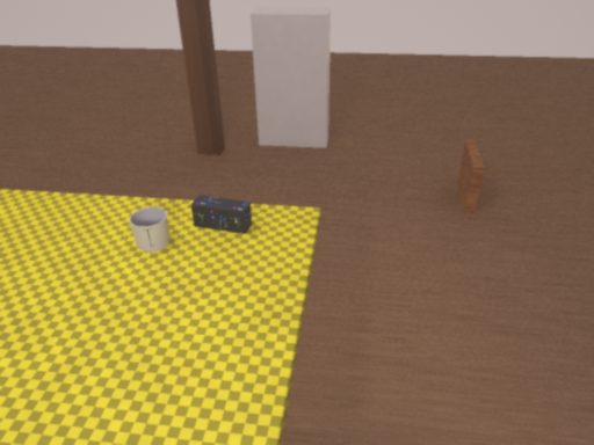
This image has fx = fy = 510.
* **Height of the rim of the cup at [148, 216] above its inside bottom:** 5.4 cm
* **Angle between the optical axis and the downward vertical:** 56 degrees
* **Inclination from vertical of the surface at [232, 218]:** 0 degrees
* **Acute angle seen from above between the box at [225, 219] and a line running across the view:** 15 degrees
